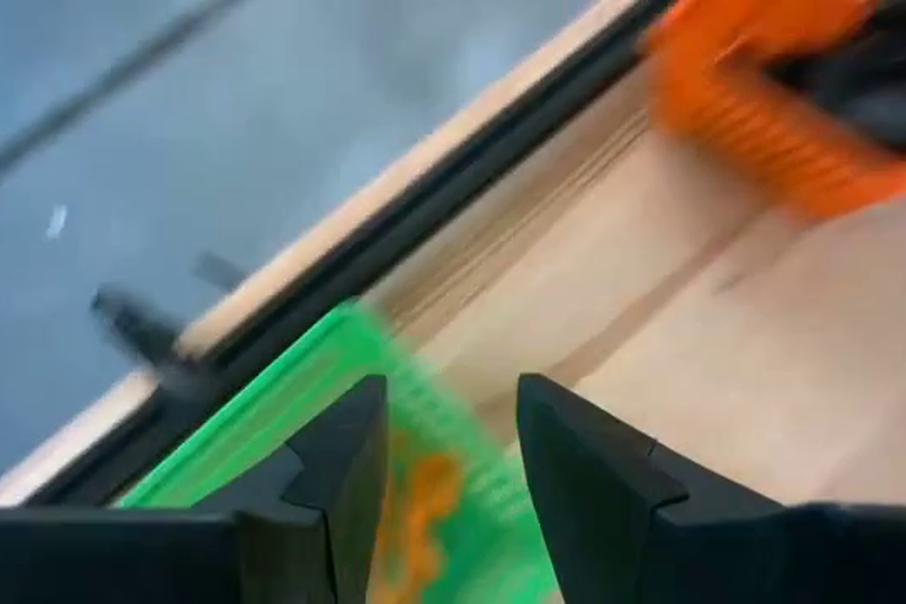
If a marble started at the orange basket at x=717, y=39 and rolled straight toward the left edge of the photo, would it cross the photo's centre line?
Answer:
Yes
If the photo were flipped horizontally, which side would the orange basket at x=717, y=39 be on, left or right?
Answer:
Left
